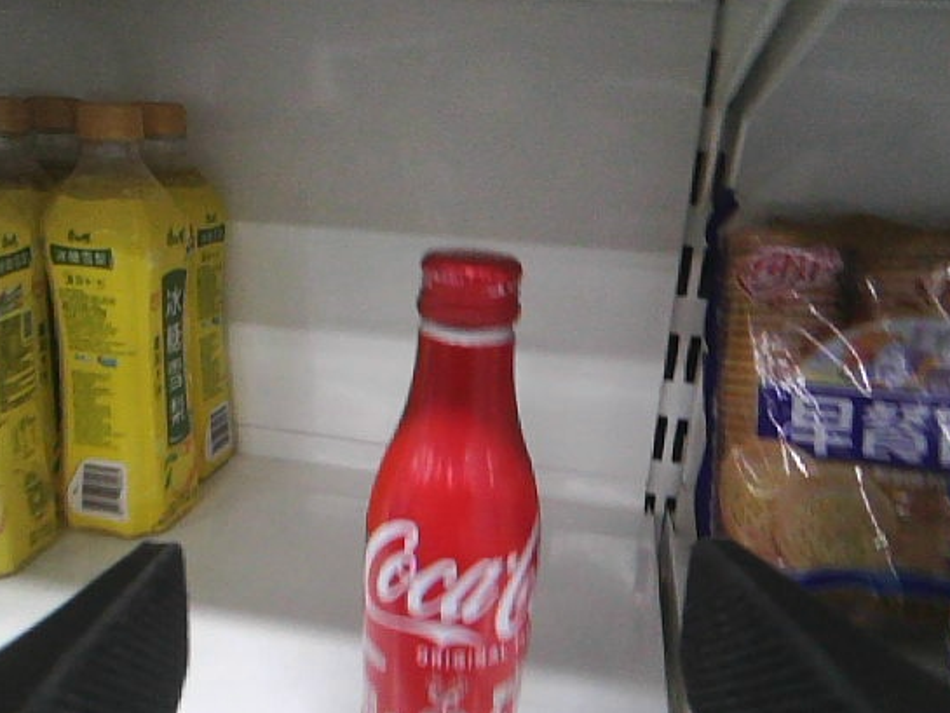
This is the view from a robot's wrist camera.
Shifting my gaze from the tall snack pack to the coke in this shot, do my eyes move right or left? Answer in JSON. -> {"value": "right"}
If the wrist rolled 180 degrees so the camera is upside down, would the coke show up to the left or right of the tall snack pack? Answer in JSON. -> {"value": "left"}
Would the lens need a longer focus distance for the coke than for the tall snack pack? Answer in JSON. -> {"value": "no"}
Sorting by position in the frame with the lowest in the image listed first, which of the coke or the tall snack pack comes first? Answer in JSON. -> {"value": "the coke"}
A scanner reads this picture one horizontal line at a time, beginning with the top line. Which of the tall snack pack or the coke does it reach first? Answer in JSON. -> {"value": "the tall snack pack"}
